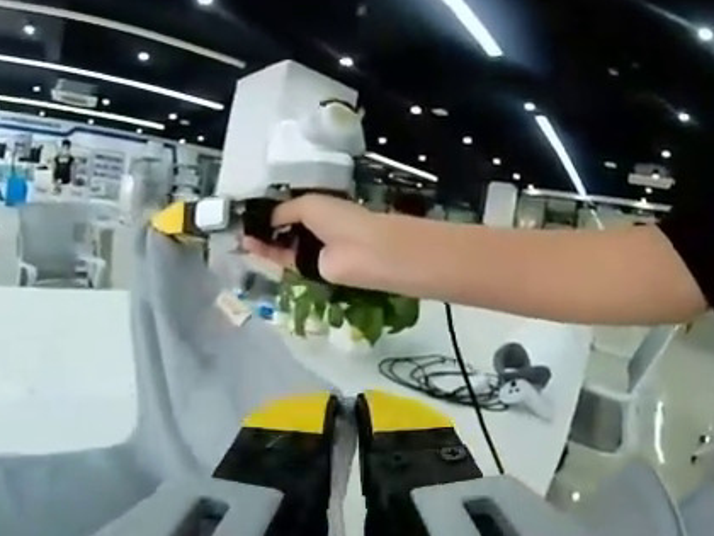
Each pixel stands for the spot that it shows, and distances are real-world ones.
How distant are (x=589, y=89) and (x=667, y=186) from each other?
116.67 inches

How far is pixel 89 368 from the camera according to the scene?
1.689 ft

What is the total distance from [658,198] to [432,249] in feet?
21.273

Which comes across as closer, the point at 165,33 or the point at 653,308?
the point at 653,308

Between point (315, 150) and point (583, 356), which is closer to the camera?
point (315, 150)

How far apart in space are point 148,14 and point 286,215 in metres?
3.876

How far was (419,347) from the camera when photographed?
1.021 meters

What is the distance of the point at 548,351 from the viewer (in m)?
1.081

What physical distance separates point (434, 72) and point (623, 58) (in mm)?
2044

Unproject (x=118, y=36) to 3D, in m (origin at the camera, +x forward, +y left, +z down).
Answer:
(2.849, 2.829, -2.582)

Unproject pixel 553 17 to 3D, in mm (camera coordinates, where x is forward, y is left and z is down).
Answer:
(2035, -1582, -1942)

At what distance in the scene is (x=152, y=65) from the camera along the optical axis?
12.063ft

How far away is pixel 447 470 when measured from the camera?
7.2cm

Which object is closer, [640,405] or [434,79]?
[640,405]

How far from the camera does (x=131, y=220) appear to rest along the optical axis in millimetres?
2636

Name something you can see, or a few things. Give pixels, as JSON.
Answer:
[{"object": "soft grey cloth towel", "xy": [196, 359]}]

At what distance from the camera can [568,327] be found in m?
1.431

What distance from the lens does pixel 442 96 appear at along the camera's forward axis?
3917mm
